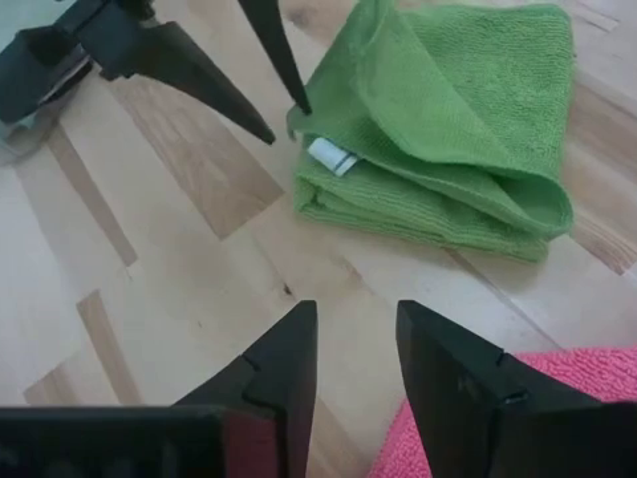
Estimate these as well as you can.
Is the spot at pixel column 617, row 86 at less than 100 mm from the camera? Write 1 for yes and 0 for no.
0
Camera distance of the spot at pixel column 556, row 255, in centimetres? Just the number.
20
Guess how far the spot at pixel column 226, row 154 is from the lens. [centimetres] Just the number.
27
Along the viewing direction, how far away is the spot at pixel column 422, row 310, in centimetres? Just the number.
10
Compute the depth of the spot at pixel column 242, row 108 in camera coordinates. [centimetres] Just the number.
20
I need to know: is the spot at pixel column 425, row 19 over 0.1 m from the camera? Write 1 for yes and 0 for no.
1
